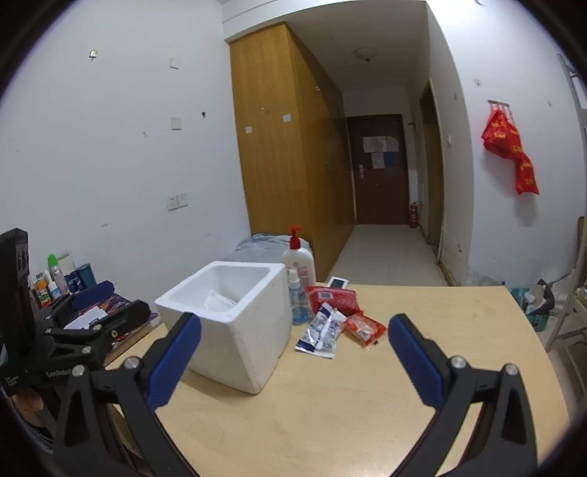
| sensor-to-pale wooden table at pixel [367, 404] distance (cm) | 26.6 |
| sensor-to-larger red pouch at pixel [332, 297] distance (cm) | 47.5 |
| sensor-to-white-and-blue sachet pack at pixel [322, 330] distance (cm) | 42.1 |
| sensor-to-point [413, 78] distance (cm) | 214.2 |
| sensor-to-orange-red packet at pixel [365, 328] distance (cm) | 40.5 |
| sensor-to-point [208, 426] distance (cm) | 24.5 |
| 3D distance between the orange-red packet at pixel [365, 328] and the white-and-blue sachet pack at pixel [322, 330] (cm) | 8.4 |
| depth reading for point [365, 153] (cm) | 367.0 |
